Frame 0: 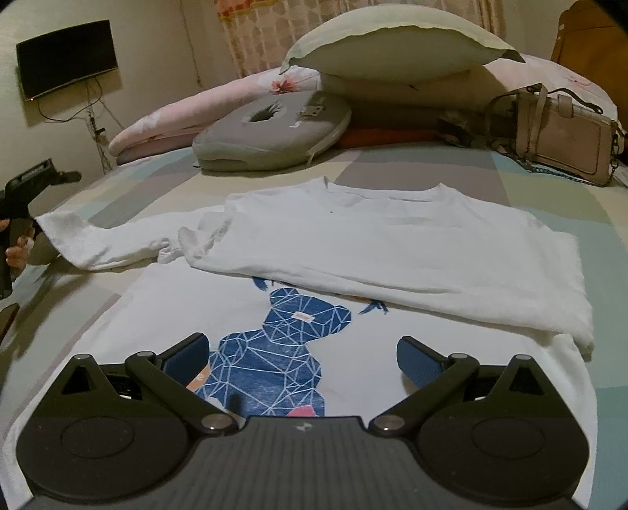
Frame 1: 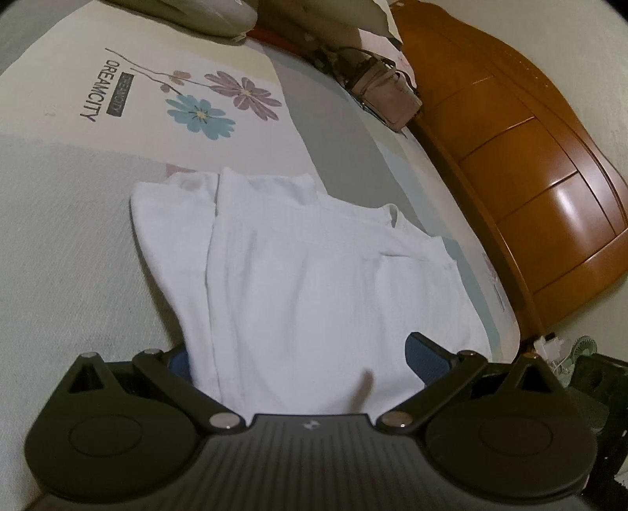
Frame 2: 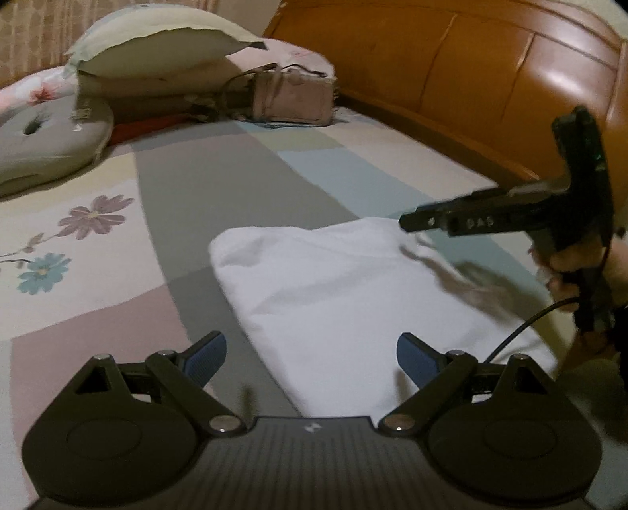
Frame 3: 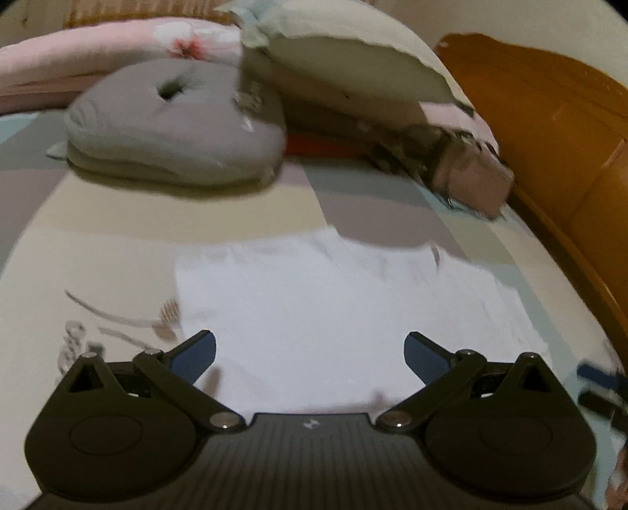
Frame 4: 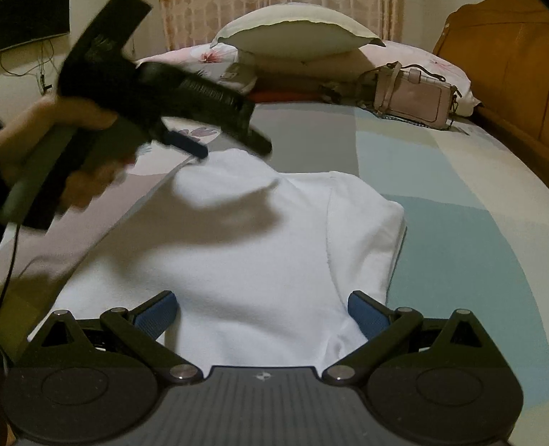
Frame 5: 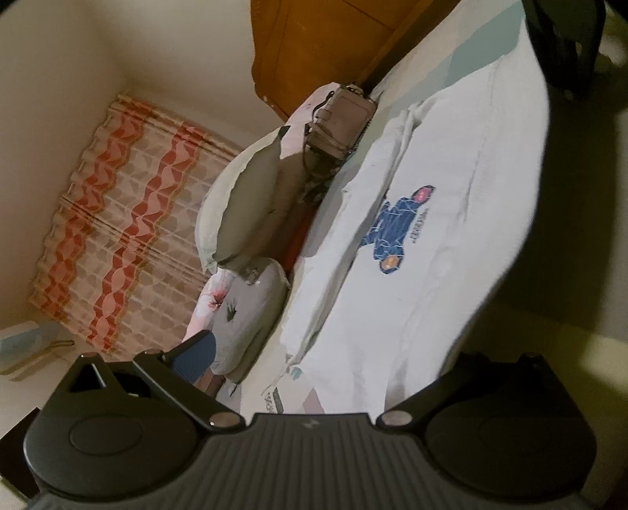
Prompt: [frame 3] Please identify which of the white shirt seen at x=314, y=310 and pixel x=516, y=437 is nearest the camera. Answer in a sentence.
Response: It looks like pixel x=516, y=437 is nearer.

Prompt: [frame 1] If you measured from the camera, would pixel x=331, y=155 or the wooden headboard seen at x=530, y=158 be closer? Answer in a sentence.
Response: That's pixel x=331, y=155.

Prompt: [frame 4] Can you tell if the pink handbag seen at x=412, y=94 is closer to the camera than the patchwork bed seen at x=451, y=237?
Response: nope

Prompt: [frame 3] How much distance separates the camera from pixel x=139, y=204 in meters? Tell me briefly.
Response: Roughly 0.273 metres.

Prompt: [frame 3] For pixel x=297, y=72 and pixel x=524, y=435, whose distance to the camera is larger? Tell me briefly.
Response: Pixel x=297, y=72, by depth.

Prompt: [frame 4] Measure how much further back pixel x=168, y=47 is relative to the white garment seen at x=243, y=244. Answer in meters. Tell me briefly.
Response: by 2.004 metres

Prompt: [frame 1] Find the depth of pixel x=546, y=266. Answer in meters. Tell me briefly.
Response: Depth: 0.675 metres.

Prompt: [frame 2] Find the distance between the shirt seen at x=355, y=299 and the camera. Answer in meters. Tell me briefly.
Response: 0.236 metres.

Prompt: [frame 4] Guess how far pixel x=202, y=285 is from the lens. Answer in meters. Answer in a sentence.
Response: I'd say 0.159 metres.

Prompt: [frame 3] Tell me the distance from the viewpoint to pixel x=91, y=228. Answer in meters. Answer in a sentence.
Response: It's 0.228 metres away.

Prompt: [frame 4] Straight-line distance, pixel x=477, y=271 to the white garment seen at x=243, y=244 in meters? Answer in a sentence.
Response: They're about 0.199 metres apart.

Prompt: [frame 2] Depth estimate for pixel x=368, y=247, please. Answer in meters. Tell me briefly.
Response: Roughly 0.284 metres.

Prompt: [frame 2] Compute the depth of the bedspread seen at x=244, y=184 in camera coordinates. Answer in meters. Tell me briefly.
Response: Depth: 0.394 metres.

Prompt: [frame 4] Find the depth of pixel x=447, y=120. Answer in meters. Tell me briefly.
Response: Maybe 0.532 metres.

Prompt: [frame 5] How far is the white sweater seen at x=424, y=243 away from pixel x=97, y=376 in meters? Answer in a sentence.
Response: It's about 0.241 metres.

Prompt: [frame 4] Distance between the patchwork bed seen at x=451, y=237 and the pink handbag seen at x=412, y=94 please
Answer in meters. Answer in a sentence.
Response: I get 0.507 metres.

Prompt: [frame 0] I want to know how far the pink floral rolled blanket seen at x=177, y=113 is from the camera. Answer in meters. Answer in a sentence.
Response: I'd say 0.840 metres.

